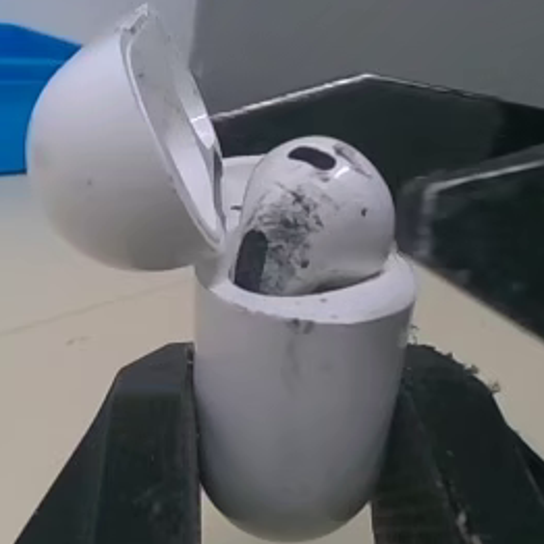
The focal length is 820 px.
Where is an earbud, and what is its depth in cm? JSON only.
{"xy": [318, 206], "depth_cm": 6.9}
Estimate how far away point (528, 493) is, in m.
0.06
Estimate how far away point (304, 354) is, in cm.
6.8
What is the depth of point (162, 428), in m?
0.07
